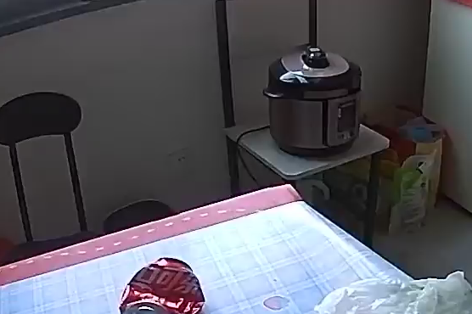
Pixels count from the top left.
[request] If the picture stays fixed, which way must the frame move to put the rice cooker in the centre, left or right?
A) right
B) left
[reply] A)
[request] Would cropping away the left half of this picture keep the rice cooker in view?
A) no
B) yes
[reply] B)
